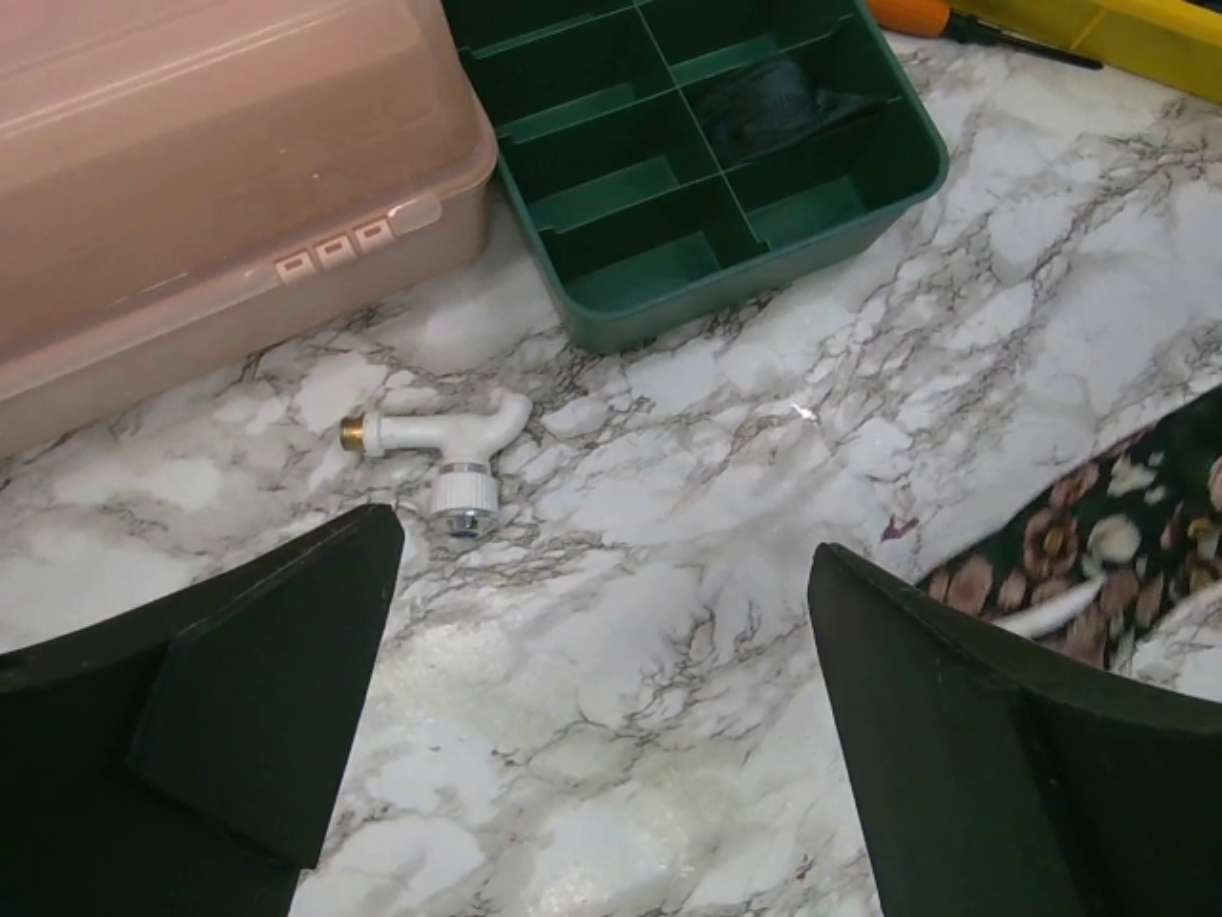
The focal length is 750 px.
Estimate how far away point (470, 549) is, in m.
0.440
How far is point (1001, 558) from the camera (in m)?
0.458
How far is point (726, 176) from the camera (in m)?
0.426
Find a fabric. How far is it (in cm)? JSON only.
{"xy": [1131, 516], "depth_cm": 46.7}
